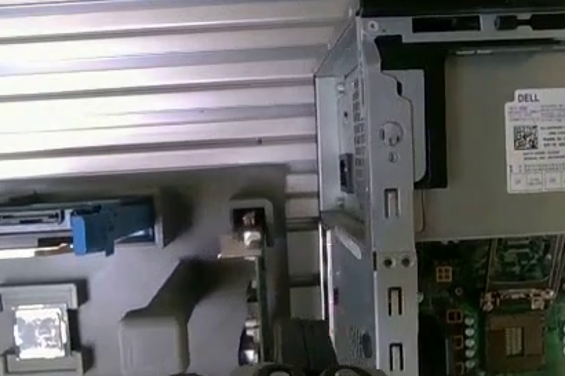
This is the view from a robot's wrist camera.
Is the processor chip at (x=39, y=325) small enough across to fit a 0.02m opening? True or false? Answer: False
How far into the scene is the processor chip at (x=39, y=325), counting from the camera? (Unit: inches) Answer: 14
